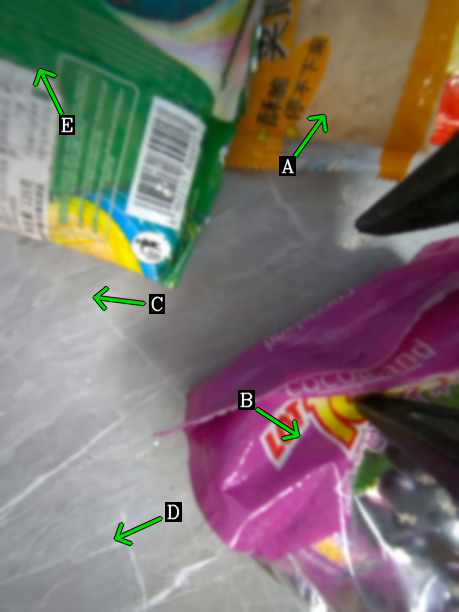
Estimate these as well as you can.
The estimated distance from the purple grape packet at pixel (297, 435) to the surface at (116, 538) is 5.2 inches.
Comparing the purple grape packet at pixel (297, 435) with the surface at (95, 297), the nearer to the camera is the purple grape packet at pixel (297, 435).
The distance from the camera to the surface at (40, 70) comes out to 2.9 inches.
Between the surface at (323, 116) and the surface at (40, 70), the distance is 3.3 inches.
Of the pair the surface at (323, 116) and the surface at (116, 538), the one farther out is the surface at (116, 538).
